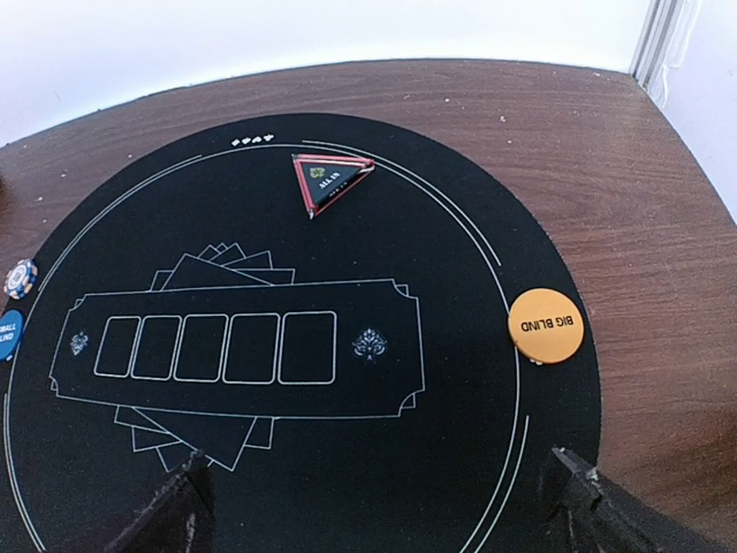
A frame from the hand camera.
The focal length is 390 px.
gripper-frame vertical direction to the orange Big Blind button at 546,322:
down
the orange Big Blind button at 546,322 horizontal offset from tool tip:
right 10 centimetres
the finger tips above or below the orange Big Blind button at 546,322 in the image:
below
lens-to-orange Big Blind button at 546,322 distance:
22 centimetres
